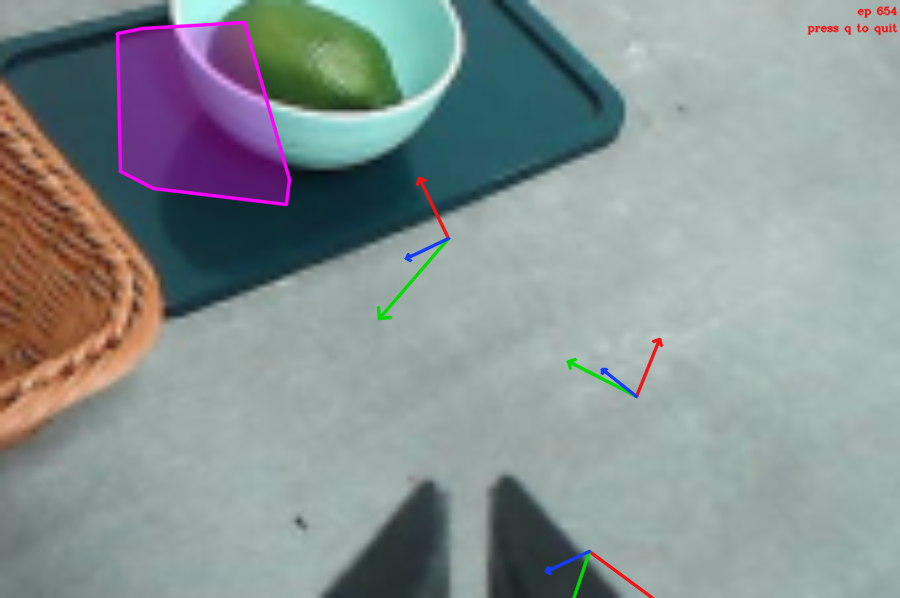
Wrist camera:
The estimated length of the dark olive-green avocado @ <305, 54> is 8 centimetres.
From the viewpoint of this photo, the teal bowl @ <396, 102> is 52 centimetres away.
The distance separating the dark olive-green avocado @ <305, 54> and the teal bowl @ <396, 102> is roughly 5 centimetres.
